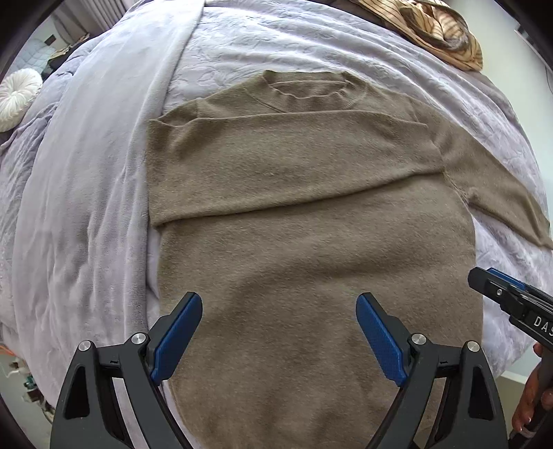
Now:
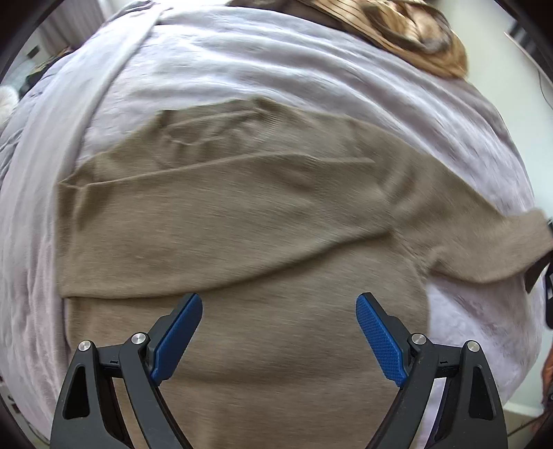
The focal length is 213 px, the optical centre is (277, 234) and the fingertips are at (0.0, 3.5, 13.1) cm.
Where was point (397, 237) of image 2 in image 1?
[446, 176]
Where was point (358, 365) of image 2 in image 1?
[439, 259]
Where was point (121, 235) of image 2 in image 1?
[244, 159]
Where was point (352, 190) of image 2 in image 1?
[417, 141]
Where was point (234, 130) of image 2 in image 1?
[334, 92]
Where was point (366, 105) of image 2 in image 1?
[415, 88]
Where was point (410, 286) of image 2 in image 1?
[460, 208]
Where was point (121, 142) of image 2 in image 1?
[223, 91]
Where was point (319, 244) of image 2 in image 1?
[404, 172]
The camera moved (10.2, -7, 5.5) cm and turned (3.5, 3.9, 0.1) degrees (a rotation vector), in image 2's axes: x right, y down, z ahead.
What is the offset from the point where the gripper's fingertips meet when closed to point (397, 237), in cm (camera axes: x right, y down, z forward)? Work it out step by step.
In image 1: (446, 176)
Lens distortion: too large to triangulate
Depth ≈ 18.1 cm
Right of the camera ≈ 11.5 cm
Down from the camera ≈ 0.2 cm
Offset = (right, down, depth) - fingertips = (11.5, 0.2, 18.1) - (0.0, 3.5, 13.1) = (11.5, -3.3, 5.0) cm
If I closed now, would that point be between the fingertips? no
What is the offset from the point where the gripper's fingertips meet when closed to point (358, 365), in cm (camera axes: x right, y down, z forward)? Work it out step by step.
In image 1: (439, 259)
Lens distortion: too large to triangulate
Depth ≈ 14.3 cm
Right of the camera ≈ 6.6 cm
Down from the camera ≈ 10.8 cm
Offset = (right, down, depth) - fingertips = (6.6, 10.8, 14.3) - (0.0, 3.5, 13.1) = (6.6, 7.3, 1.2) cm
If I closed now, would that point be between the fingertips? no
